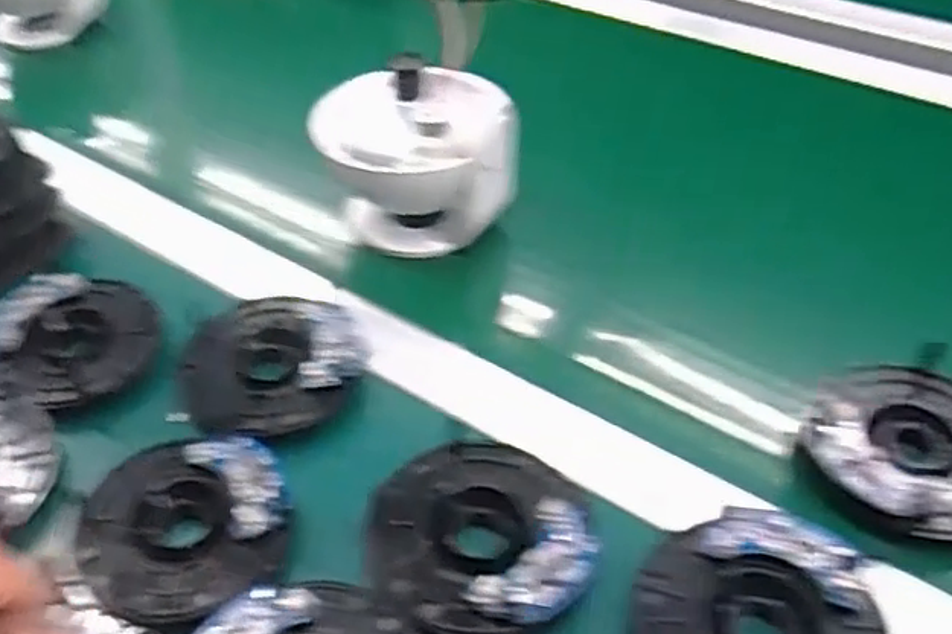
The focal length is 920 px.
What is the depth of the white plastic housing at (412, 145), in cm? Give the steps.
Opposite edges: (307, 133), (518, 133)
Physical size ≈ 13.5 cm
Apparent size = 518 − 307 = 211 px
Depth = focal length × physical size ÷ apparent size = 920 × 13.5 ÷ 211 = 58.9 cm
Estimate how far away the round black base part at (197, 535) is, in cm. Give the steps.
Opposite edges: (74, 536), (293, 536)
Physical size ≈ 10.3 cm
Apparent size = 293 − 74 = 219 px
Depth = focal length × physical size ÷ apparent size = 920 × 10.3 ÷ 219 = 43.3 cm
